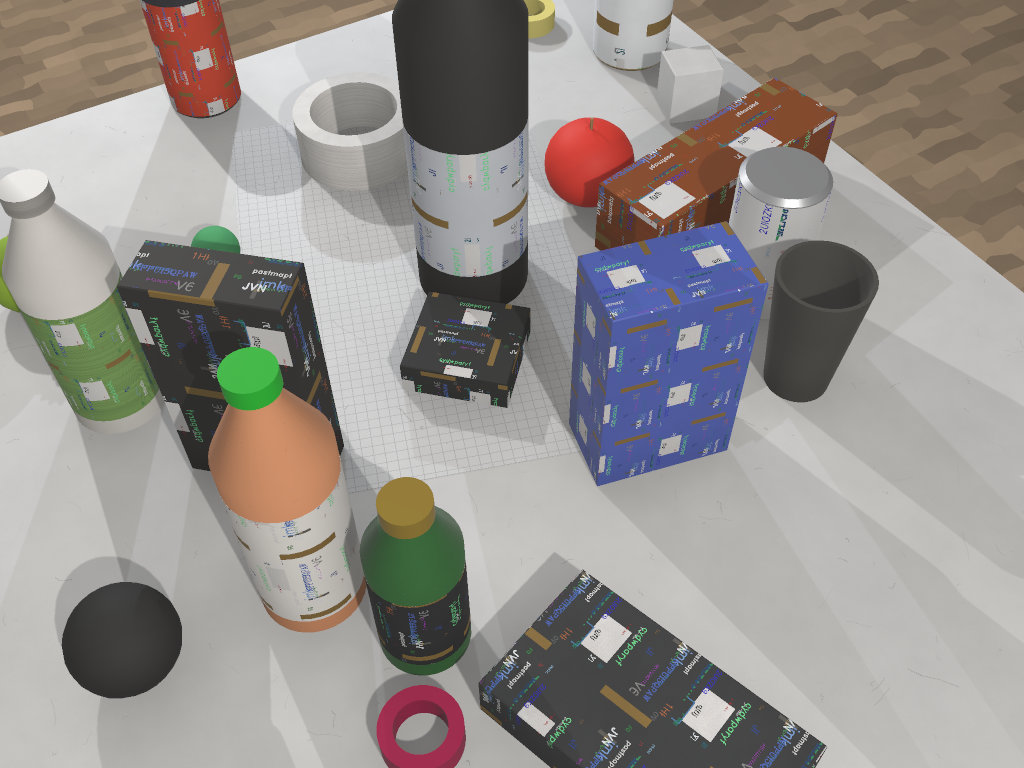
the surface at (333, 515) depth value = 59.3 cm.
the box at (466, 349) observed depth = 77.7 cm.
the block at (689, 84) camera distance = 95.8 cm.
